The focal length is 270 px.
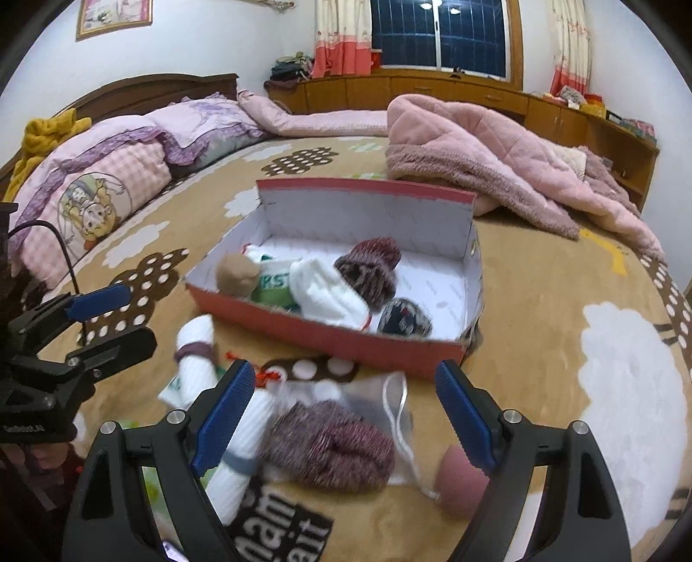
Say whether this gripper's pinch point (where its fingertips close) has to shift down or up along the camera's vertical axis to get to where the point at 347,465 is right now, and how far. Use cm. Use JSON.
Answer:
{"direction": "down", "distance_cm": 6.0}

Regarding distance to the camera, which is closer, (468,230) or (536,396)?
(536,396)

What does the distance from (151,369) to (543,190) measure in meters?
0.660

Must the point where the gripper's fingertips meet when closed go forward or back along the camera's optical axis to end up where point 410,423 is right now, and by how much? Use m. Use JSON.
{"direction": "forward", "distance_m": 0.032}

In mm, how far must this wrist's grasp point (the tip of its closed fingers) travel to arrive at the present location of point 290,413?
63

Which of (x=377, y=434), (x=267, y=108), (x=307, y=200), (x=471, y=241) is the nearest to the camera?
(x=377, y=434)

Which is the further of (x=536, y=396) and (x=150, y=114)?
(x=150, y=114)

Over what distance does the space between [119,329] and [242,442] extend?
27.7cm

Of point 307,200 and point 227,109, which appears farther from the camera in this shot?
point 227,109

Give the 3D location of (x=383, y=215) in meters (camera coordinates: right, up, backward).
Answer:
(0.042, 0.087, -0.294)

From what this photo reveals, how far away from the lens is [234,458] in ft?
0.441

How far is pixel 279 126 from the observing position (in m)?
0.990

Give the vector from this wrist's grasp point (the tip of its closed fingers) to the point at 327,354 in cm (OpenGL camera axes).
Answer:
(-1.7, -1.8, -9.3)

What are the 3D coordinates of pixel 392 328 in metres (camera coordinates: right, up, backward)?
(0.035, -0.029, -0.201)

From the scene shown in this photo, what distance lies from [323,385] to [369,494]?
0.302 ft

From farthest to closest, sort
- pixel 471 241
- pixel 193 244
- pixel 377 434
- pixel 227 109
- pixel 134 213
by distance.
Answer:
pixel 227 109, pixel 134 213, pixel 193 244, pixel 471 241, pixel 377 434

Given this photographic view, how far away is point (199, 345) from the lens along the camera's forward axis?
0.182 meters

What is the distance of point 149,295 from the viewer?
1.017 feet

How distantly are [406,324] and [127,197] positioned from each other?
0.861m

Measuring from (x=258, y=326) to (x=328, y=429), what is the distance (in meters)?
0.129

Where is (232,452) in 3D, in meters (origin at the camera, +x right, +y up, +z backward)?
(-0.073, -0.104, -0.136)

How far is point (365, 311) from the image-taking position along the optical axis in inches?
8.64

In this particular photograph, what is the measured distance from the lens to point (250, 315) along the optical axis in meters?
0.221

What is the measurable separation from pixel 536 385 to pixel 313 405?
179 mm

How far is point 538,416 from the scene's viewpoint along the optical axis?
0.150 metres

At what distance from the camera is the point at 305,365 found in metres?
0.216

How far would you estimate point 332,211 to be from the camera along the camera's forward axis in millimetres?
316
